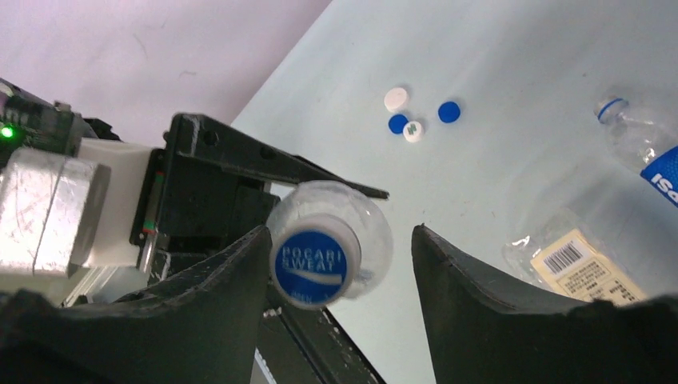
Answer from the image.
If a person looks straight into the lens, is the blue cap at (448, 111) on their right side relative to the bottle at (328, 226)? No
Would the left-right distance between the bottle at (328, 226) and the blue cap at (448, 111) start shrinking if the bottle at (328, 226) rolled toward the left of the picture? No
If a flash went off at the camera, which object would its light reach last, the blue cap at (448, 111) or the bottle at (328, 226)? The blue cap
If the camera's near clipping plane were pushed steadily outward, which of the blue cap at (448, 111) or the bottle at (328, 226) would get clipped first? The bottle
